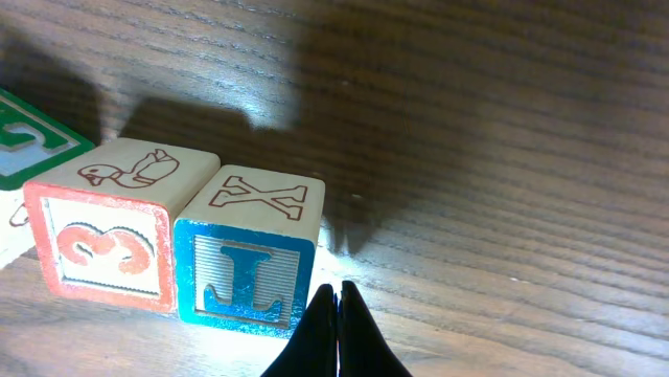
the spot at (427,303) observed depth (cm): 11.4
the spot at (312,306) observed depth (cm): 7.9
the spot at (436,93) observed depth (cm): 8.5
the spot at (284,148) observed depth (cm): 9.3
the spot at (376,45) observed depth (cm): 8.1
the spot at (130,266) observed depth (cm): 7.4
